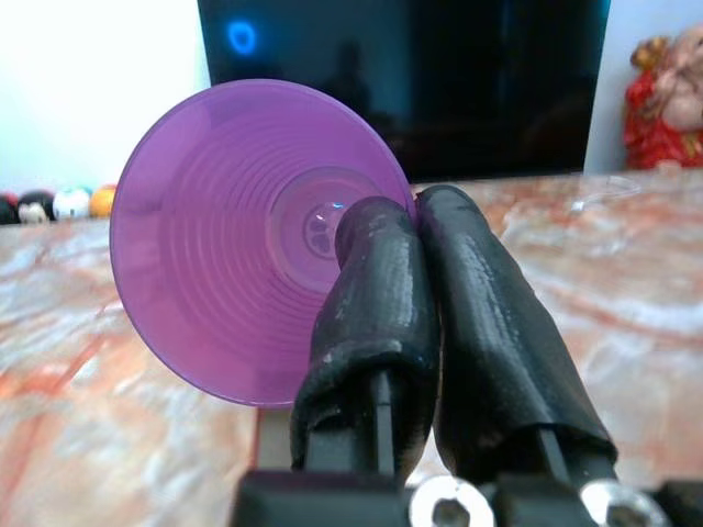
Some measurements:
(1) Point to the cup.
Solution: (258, 236)
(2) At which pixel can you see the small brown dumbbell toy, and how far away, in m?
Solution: no small brown dumbbell toy visible
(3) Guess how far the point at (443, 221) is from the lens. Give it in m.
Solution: 0.082 metres
